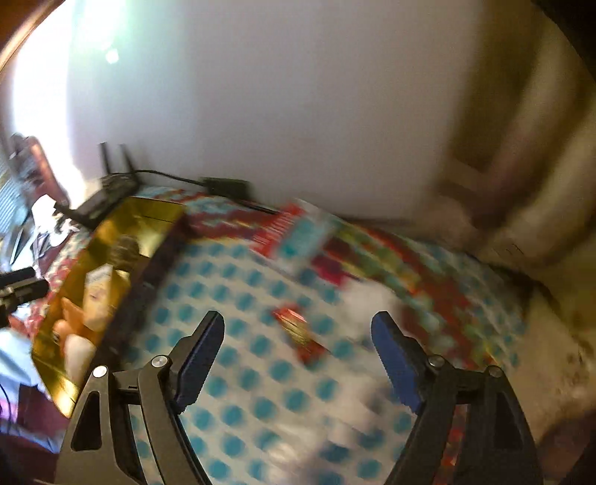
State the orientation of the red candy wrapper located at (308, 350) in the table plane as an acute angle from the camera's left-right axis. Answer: Approx. 59°.
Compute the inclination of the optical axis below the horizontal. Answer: Approx. 49°.
